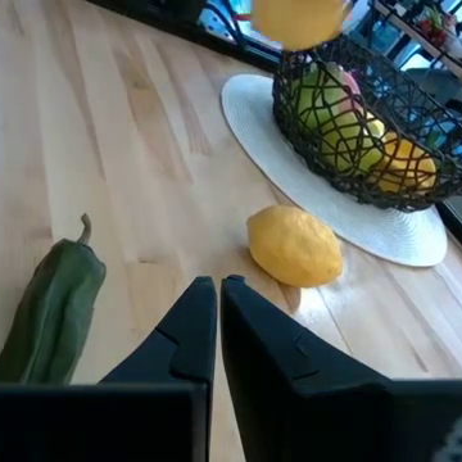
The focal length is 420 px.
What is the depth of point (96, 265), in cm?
21.3
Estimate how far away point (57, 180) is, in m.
0.290
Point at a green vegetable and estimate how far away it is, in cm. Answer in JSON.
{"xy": [41, 352], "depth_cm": 17.7}
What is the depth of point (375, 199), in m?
0.475
